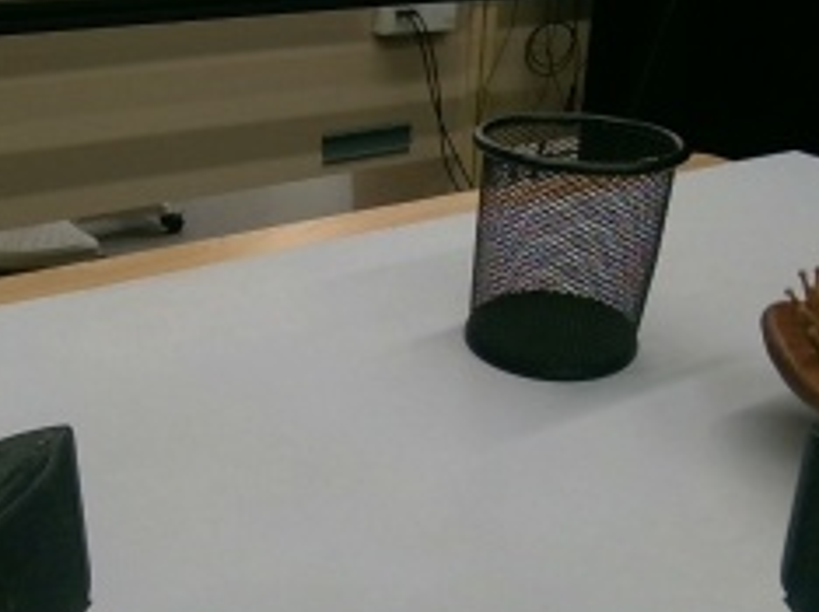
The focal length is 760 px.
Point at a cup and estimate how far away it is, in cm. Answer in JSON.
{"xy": [579, 169], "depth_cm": 28.8}
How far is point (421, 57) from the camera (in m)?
1.553
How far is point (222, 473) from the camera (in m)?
0.288
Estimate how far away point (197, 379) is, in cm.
34.6
